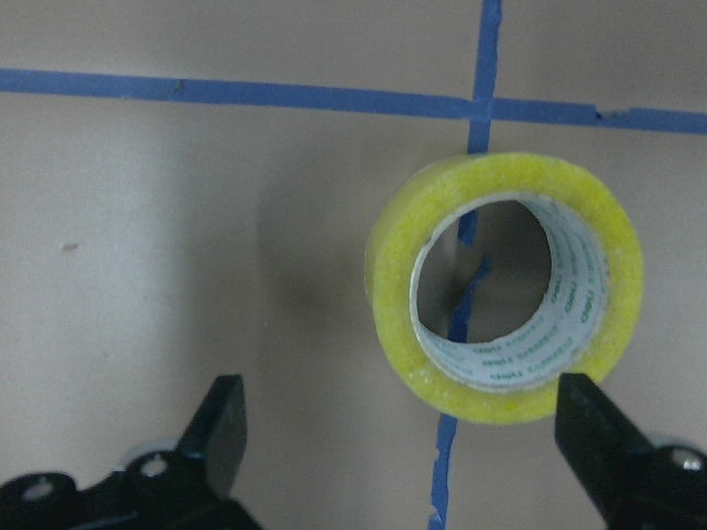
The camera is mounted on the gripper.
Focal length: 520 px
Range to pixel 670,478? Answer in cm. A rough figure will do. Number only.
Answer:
9
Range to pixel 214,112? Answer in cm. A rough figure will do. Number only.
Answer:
23
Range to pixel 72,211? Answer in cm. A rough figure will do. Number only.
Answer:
24
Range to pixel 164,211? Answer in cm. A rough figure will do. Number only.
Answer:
24
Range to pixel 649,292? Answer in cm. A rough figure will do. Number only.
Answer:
25
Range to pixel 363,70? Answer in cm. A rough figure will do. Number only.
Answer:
23
